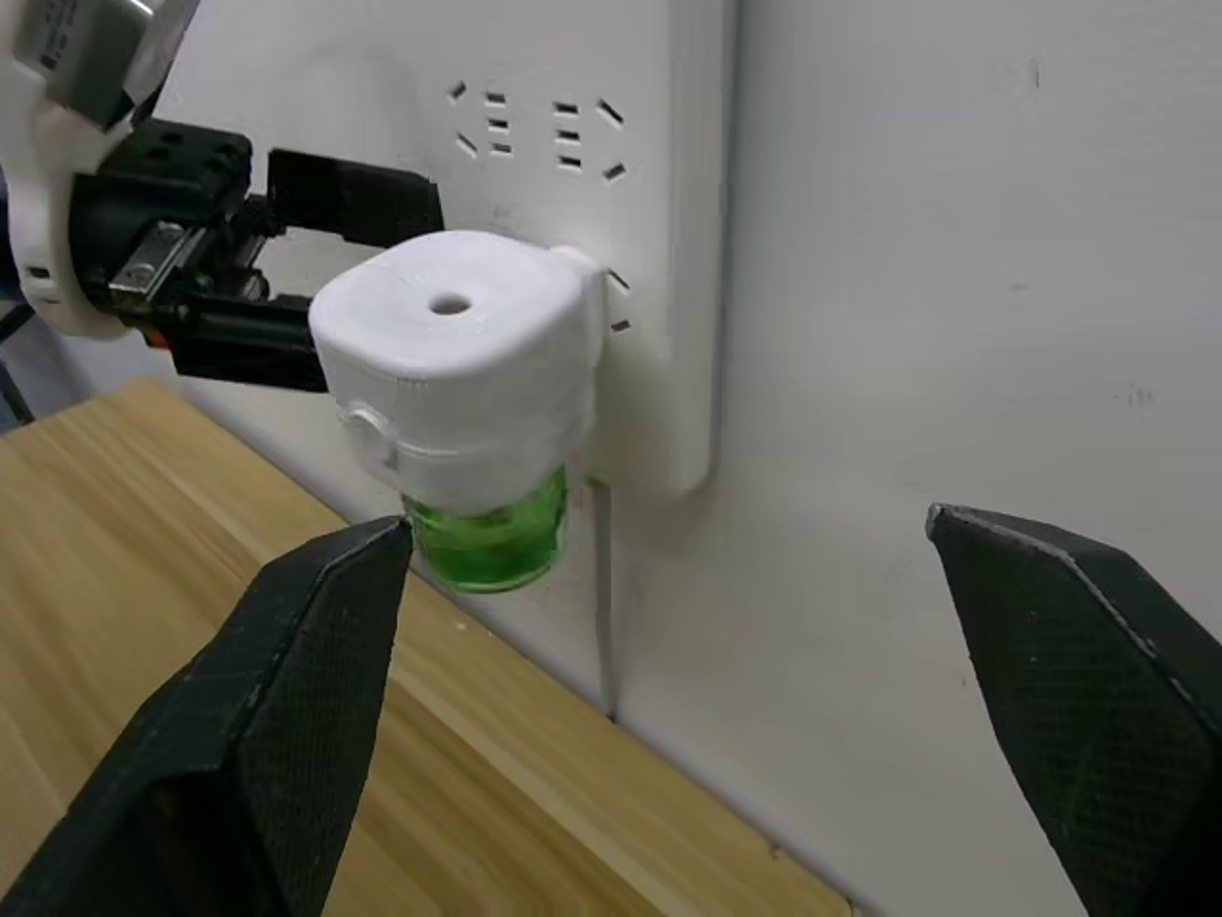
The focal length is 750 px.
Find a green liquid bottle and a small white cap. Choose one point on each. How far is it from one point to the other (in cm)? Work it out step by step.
Green liquid bottle: pixel (493, 553), depth: about 18.1 cm
Small white cap: pixel (461, 342), depth: about 14.7 cm
Difference across the image: about 4.6 cm
Depth difference = 18.1 - 14.7 = 3.4 cm
Distance = sqrt(difference across the image^2 + depth difference^2) = sqrt(4.6^2 + 3.4^2) = 5.7 cm
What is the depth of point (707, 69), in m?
0.159
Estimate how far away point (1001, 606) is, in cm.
8.8
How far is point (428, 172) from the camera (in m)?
0.222
